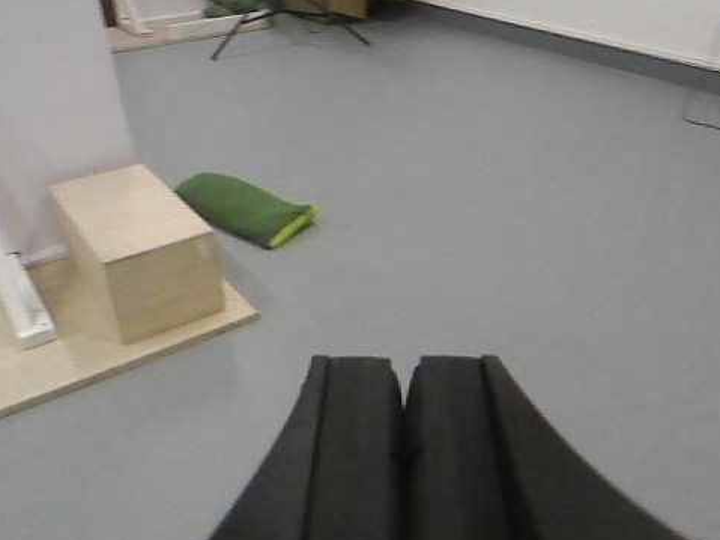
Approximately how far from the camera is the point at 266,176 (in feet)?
7.879

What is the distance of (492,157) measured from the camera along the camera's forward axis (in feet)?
8.136

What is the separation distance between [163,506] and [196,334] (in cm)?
43.3

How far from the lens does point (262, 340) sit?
1.671m

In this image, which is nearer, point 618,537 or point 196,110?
point 618,537

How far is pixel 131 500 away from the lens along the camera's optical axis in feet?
4.344

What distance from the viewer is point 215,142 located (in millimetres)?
2688

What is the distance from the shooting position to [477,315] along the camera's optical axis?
1728mm

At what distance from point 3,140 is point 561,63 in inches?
95.42

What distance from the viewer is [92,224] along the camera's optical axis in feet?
5.583

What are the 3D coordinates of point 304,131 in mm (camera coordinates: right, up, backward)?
(-206, 512, -2736)

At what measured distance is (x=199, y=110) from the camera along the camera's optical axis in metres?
2.972

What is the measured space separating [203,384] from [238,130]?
1.441 metres

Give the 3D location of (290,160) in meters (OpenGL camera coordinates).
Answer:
(-0.234, 0.372, -2.513)

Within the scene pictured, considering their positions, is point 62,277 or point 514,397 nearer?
point 514,397

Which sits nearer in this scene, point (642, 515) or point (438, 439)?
point (642, 515)

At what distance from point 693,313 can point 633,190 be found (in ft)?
2.095

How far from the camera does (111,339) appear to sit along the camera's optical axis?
1664 millimetres

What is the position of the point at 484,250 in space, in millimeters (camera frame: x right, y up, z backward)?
(332, 52, -1968)

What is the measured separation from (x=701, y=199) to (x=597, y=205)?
1.040 feet

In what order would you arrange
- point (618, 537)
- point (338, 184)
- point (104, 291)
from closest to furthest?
point (618, 537) → point (104, 291) → point (338, 184)

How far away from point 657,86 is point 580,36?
0.484 metres

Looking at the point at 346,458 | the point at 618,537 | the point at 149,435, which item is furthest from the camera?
the point at 149,435
